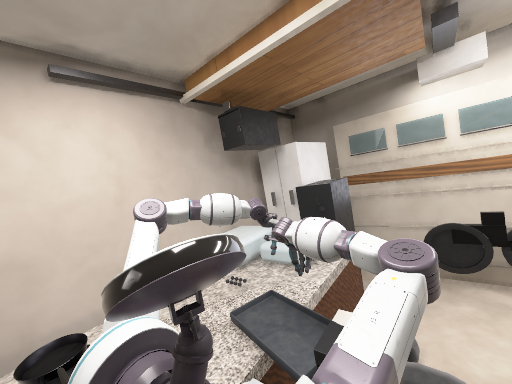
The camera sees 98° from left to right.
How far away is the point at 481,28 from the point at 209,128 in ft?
9.391

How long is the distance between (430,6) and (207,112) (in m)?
2.066

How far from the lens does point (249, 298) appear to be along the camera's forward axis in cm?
138.6

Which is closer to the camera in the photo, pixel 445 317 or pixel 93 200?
pixel 93 200

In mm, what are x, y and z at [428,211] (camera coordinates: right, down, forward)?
(2126, 240, 2725)

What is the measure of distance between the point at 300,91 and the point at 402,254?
2372 millimetres

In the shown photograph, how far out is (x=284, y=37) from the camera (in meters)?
1.387

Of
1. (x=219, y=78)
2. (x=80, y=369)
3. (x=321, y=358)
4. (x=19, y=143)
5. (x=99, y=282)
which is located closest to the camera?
(x=80, y=369)

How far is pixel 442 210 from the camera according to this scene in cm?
263.9

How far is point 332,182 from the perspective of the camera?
2263 mm

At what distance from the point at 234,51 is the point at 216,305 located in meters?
1.816

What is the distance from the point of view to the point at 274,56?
1649 mm

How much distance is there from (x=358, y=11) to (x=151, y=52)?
1419 millimetres

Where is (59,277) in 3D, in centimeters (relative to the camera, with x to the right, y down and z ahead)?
(-123.2, 53.6, 138.6)

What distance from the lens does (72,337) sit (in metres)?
1.076

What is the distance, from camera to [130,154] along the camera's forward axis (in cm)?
177.3

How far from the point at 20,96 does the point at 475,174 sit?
13.058 feet

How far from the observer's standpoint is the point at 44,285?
1332mm

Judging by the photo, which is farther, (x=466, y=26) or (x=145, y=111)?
(x=466, y=26)

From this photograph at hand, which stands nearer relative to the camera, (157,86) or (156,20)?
(156,20)

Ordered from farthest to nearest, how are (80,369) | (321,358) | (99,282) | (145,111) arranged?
(145,111) → (99,282) → (321,358) → (80,369)

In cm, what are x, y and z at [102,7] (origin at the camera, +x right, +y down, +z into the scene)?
(-82.5, -99.2, 118.9)

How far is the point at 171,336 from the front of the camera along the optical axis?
1.771 ft
